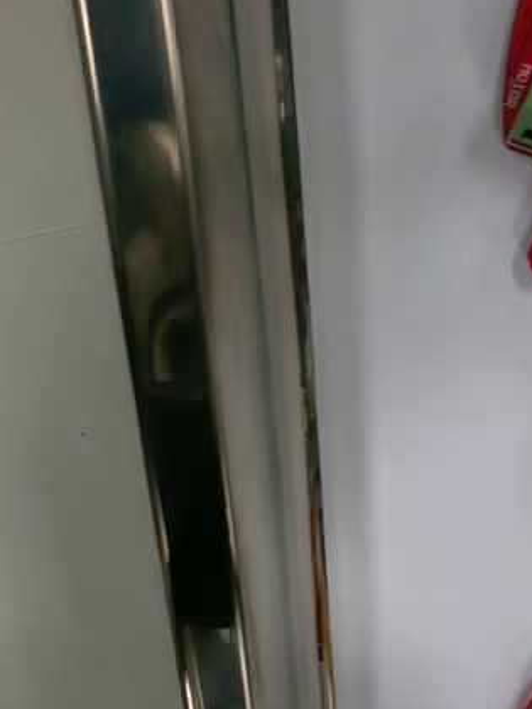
larger camera distance point [176, 289] or point [434, 382]	point [434, 382]
the tray near [181, 227] depth value (cm)	8.4
estimated depth of point [387, 671] (cm)	13.2
depth reading for point [225, 596] (cm)	9.7
further back: point [208, 255] or point [301, 183]	point [301, 183]
camera depth of point [178, 186] (cm)	8.1
